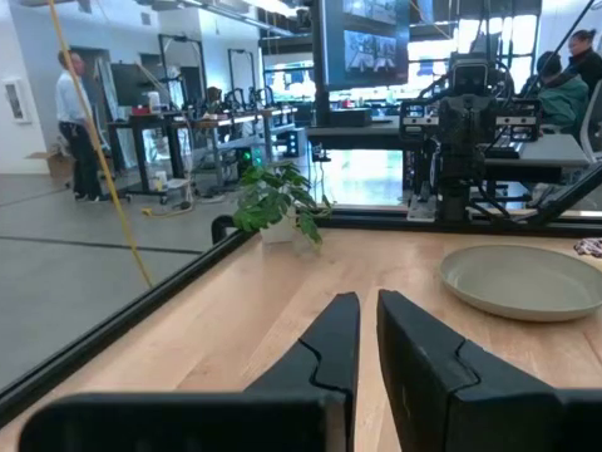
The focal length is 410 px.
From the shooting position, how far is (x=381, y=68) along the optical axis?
137.6 cm

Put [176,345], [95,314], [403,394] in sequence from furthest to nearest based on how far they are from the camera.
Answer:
1. [95,314]
2. [176,345]
3. [403,394]

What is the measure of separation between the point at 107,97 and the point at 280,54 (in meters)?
2.003

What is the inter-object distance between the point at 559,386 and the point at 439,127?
352mm

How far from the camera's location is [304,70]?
4642mm

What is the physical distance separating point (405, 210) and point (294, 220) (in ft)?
0.791

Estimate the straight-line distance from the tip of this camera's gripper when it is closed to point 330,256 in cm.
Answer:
53.3

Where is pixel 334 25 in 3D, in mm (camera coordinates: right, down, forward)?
(93, -551, 1117)

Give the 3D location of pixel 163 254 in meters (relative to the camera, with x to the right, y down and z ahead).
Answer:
(-0.946, 0.196, 2.873)

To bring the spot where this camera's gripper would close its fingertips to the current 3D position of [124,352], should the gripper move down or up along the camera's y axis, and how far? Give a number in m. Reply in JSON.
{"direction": "down", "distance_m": 0.114}

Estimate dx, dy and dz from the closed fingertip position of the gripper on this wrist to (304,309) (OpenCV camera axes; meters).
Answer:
(-0.012, 0.081, 0.385)

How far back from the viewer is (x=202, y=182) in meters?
4.333

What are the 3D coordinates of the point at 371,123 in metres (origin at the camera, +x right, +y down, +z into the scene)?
(0.219, -0.313, 1.239)

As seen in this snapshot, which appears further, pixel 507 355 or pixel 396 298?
pixel 507 355

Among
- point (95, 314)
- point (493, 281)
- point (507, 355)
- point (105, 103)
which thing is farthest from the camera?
point (105, 103)

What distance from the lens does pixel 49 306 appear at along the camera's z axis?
2.293 m

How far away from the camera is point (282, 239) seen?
68.7 cm

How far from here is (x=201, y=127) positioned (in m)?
4.011

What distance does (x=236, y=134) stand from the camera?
4.448 metres

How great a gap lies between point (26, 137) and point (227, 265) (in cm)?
536.1

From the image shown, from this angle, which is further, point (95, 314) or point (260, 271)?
point (95, 314)

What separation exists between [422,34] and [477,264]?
363.0 cm

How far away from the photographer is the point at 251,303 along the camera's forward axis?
519 millimetres

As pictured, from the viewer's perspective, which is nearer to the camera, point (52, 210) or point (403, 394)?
point (403, 394)

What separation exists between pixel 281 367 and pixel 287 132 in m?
4.738

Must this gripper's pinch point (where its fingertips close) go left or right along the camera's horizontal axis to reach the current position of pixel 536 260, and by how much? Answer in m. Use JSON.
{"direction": "right", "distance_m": 0.311}

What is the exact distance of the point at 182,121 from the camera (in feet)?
12.929
